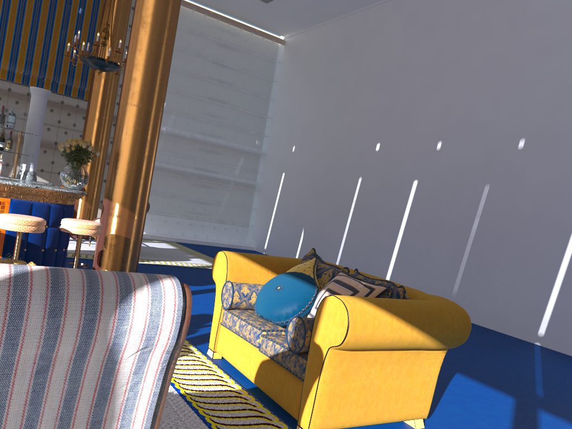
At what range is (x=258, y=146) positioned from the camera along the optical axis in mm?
13384

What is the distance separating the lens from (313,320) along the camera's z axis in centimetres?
288

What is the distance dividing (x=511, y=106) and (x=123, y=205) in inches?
227

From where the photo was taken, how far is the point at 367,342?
262 centimetres

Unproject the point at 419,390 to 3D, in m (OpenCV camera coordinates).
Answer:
(0.76, 1.06, 3.09)

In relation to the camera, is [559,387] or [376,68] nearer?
[559,387]

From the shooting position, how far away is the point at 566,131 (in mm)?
6761

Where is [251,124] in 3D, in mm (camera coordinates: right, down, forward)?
(-1200, -2543, 13196)

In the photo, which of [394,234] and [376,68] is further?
[376,68]

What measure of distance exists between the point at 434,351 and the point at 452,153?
19.2 ft

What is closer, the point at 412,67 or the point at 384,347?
the point at 384,347

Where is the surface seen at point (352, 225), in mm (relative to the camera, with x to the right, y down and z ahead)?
(1142, 116, 10194)

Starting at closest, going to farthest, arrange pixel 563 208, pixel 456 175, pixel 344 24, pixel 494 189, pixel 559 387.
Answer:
pixel 559 387
pixel 563 208
pixel 494 189
pixel 456 175
pixel 344 24

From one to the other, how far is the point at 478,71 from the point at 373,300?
6.57 metres

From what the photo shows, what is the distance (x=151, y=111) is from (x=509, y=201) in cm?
518

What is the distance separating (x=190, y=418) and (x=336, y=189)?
8.34 metres

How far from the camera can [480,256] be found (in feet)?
25.0

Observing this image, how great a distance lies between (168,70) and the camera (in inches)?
228

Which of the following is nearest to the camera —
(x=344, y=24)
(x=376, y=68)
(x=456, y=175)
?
(x=456, y=175)

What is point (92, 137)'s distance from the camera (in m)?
9.56

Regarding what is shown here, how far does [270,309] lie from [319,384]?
0.74m

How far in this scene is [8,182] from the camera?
4.68 metres

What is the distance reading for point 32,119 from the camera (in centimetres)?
602
